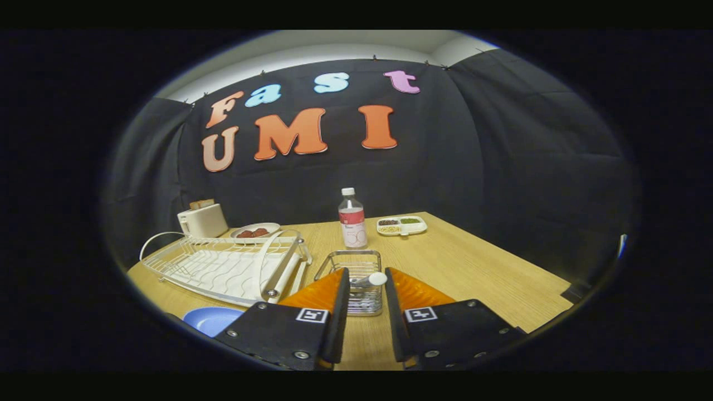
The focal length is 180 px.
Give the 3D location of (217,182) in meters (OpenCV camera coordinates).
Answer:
(-0.731, -0.148, 0.705)

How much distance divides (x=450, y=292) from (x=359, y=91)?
0.905 meters

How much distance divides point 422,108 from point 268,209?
915 millimetres

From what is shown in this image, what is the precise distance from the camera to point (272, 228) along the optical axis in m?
0.655

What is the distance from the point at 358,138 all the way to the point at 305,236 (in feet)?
1.665

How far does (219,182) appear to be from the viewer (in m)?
0.707

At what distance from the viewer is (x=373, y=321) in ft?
0.726

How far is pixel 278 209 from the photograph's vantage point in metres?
0.770

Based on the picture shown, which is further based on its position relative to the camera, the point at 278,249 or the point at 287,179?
the point at 287,179

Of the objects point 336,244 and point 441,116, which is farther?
point 441,116

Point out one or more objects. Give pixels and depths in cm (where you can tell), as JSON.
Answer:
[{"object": "white dish rack", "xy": [223, 265], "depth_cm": 35.5}, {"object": "blue plate", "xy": [210, 319]}, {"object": "wooden table", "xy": [473, 267], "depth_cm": 33.6}, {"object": "wire basket", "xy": [352, 267]}, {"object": "bottle", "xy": [352, 220], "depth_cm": 45.2}]

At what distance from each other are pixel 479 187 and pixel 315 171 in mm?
822

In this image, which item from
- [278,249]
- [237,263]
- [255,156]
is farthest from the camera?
[255,156]

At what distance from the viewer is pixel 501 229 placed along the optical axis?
0.747 meters

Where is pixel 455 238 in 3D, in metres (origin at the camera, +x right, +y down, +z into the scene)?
(0.293, 0.108, 0.508)

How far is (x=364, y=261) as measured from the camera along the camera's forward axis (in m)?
0.415

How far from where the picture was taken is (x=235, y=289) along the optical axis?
273mm

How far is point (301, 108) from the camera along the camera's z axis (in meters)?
0.674
